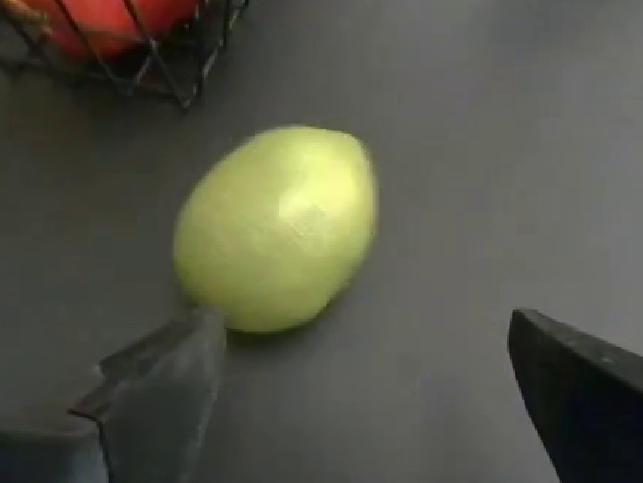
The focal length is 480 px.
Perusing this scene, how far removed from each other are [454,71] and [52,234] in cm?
16.5

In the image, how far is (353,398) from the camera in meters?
0.135

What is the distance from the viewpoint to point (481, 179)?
170 millimetres

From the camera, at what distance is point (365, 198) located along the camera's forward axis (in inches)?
5.17

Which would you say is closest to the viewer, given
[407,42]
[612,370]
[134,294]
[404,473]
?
[612,370]

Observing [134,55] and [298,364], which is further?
[134,55]

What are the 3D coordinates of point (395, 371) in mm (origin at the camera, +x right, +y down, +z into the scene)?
(22, 38, 138)

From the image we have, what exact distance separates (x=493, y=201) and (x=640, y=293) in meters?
0.054

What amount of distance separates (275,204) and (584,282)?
0.341 ft

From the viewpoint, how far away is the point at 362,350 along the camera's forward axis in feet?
0.463

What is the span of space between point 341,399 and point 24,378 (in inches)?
3.64

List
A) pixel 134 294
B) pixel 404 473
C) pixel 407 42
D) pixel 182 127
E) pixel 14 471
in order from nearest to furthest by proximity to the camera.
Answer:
pixel 14 471 → pixel 404 473 → pixel 134 294 → pixel 182 127 → pixel 407 42

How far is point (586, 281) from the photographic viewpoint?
15.1 centimetres

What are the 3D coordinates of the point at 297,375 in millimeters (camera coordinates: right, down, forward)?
(-7, 39, 138)

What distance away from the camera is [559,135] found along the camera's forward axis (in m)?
0.180

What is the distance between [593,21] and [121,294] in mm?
228

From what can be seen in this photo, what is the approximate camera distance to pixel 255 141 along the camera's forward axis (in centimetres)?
13.5

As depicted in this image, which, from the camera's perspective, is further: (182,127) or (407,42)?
(407,42)

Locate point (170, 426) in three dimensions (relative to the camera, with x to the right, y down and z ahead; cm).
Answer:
(-2.4, 2.9, 7.6)

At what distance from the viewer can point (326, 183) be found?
0.124 metres

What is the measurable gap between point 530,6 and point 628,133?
0.079 meters

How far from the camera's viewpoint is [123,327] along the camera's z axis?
0.146 metres

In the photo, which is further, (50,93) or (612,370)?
(50,93)
